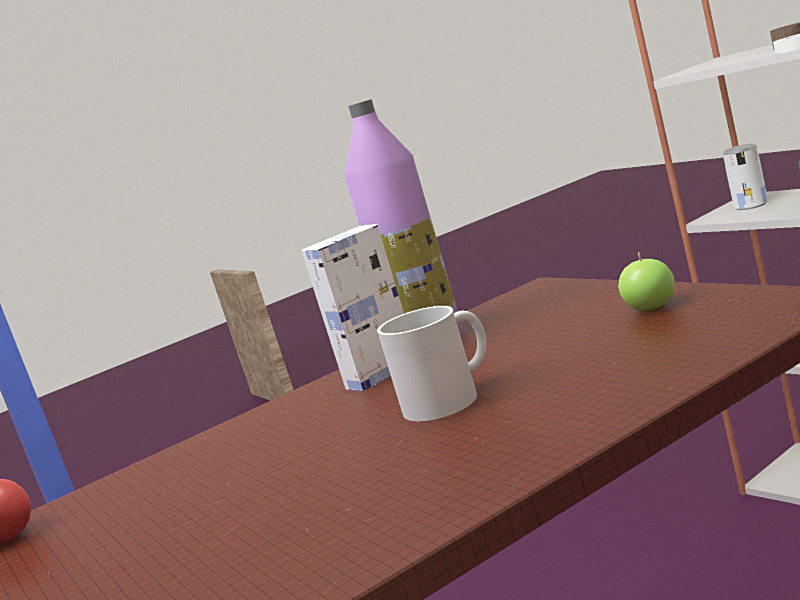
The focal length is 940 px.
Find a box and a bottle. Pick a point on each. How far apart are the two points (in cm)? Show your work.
Box: at (355, 301), depth ≈ 107.5 cm
Bottle: at (396, 211), depth ≈ 112.6 cm
Offset in the image plane ≈ 11.7 cm
Depth offset = 112.6 - 107.5 = 5.1 cm
Straight-line distance = √(offset in the image plane² + depth offset²) = √(11.7² + 5.1²) = 12.8 cm
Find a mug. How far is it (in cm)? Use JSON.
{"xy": [431, 361], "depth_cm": 91.4}
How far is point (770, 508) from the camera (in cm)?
196.1
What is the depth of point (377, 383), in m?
1.094
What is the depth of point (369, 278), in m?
1.088
